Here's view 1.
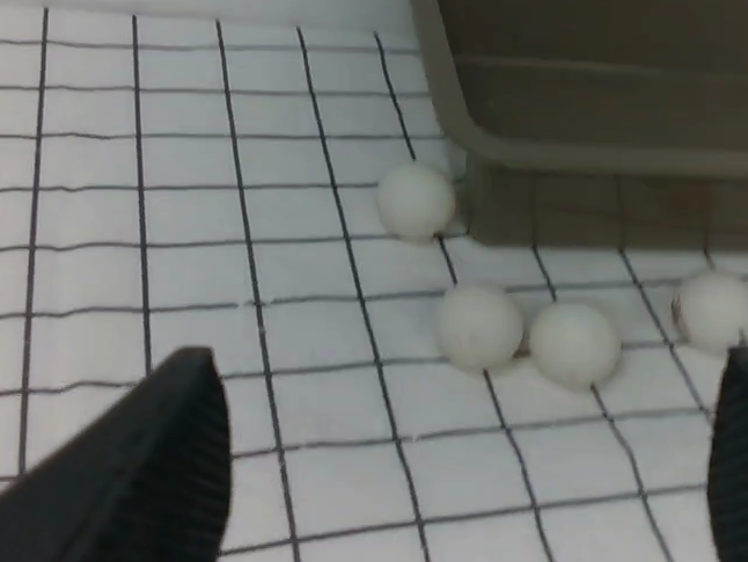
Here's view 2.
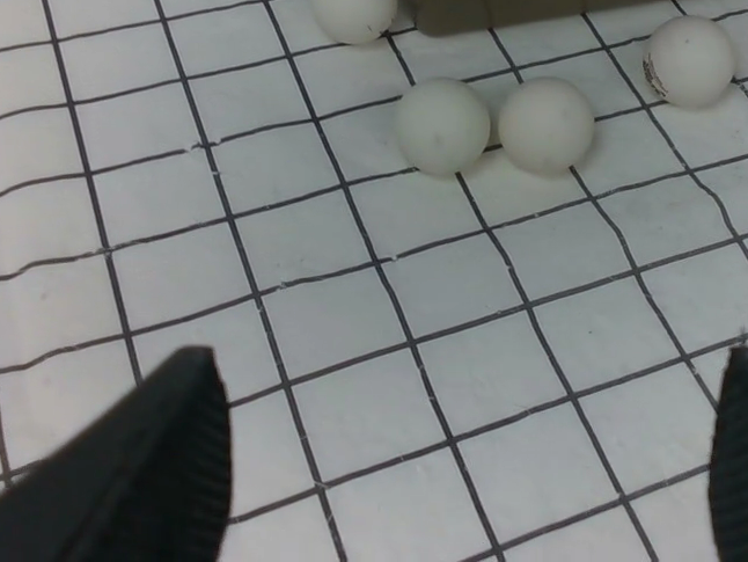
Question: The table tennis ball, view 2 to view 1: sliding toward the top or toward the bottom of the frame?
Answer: toward the bottom

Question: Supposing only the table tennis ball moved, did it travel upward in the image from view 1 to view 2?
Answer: yes

